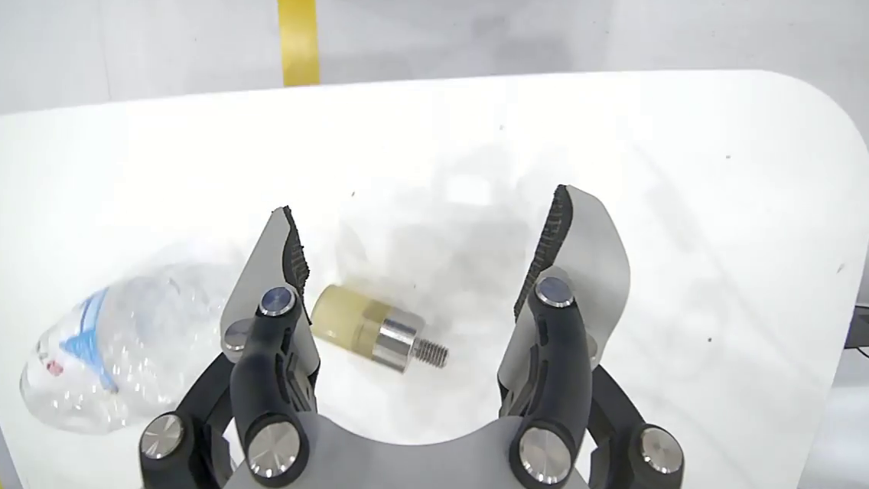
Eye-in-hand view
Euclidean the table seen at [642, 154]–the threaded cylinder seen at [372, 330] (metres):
0.124
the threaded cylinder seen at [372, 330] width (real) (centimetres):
2.3
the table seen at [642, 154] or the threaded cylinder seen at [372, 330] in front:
table
